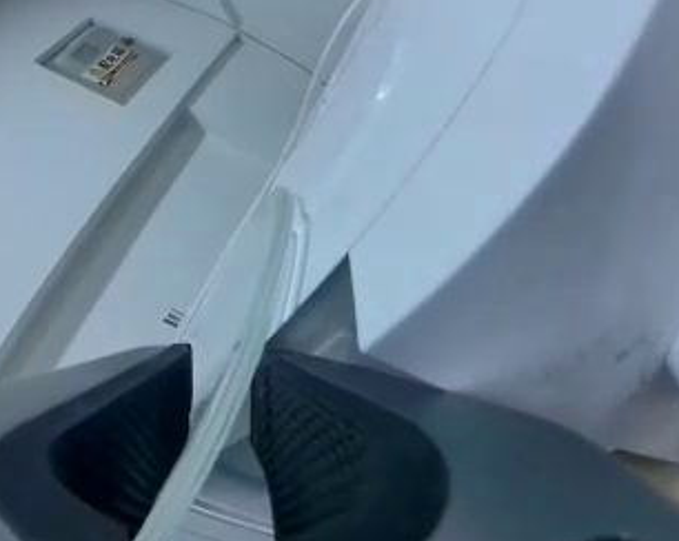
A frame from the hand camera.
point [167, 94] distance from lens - 45.4 in
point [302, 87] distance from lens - 62.0 in
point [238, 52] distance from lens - 57.0 in
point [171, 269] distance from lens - 45.1 in
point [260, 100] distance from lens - 56.5 in
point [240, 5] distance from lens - 52.2 in
